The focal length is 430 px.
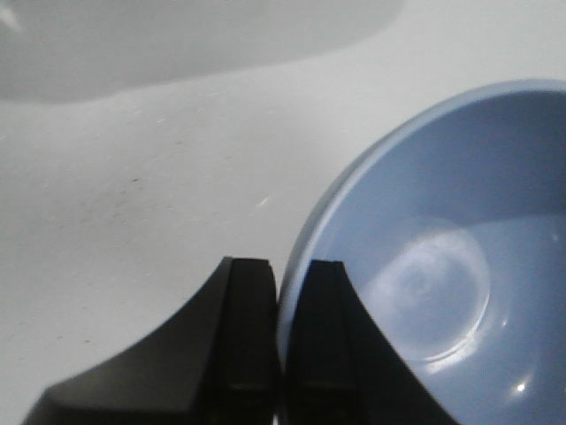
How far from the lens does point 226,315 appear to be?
0.090 meters

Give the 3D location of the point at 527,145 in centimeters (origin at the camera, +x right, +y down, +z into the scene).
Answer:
(8.0, -1.5, 14.3)

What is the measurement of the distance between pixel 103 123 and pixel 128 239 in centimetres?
6.7

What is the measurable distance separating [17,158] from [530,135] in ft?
0.801

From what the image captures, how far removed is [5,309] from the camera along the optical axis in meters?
0.232

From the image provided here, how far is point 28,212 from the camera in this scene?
9.33 inches

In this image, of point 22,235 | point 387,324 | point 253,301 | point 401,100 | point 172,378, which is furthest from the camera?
point 401,100

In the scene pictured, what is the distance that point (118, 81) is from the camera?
0.248 meters

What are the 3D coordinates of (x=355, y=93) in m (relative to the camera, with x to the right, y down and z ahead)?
(0.044, -0.061, 0.267)

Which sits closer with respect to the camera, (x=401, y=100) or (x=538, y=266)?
(x=538, y=266)

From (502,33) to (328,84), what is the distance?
121 millimetres

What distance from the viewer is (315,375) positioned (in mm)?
73

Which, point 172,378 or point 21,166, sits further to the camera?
point 21,166

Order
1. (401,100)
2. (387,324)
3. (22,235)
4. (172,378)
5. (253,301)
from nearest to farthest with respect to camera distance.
(172,378) → (253,301) → (387,324) → (22,235) → (401,100)

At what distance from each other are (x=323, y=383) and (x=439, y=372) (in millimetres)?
106

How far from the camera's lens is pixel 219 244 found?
250mm

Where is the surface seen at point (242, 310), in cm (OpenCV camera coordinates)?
(-0.9, 2.5, 9.2)

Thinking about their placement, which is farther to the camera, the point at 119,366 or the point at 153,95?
the point at 153,95

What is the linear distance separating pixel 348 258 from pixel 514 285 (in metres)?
0.064

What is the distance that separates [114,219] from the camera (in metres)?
0.243

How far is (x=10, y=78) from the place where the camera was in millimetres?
240

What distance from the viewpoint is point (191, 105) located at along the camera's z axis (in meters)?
0.253

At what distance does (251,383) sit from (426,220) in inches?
4.16
